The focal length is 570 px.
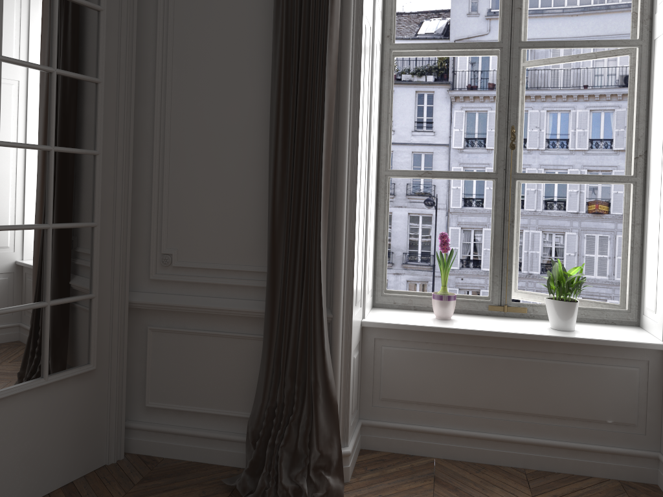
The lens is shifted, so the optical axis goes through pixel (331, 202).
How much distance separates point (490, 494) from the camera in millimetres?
2624

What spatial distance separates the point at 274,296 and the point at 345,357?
1.47 feet

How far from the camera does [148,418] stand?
2922 millimetres

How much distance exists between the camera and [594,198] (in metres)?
5.74

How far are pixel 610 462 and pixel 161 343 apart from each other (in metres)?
2.30

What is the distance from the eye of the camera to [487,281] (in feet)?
19.8

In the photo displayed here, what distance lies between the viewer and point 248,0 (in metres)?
2.80

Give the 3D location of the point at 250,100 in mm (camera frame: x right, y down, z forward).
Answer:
(-398, -498, 2806)

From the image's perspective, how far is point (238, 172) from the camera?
111 inches

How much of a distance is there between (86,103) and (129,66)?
1.04 feet

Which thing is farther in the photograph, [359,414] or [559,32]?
[559,32]

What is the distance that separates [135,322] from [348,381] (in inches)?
44.4

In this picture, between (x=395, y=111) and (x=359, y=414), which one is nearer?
(x=359, y=414)

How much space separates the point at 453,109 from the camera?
6074 millimetres

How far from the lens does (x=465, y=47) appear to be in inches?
128

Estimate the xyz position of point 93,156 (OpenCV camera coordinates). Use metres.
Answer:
(-1.10, -0.21, 2.65)

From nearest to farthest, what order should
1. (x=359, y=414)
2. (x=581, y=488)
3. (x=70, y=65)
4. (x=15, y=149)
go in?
(x=15, y=149), (x=70, y=65), (x=581, y=488), (x=359, y=414)

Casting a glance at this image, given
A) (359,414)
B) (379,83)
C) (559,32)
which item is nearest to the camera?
(359,414)

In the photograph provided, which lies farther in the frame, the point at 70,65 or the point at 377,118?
the point at 377,118

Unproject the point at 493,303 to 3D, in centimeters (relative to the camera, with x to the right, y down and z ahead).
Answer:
(91, 57, 322)

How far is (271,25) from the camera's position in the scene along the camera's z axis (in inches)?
110

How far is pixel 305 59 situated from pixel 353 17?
0.98 ft

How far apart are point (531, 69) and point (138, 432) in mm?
4981
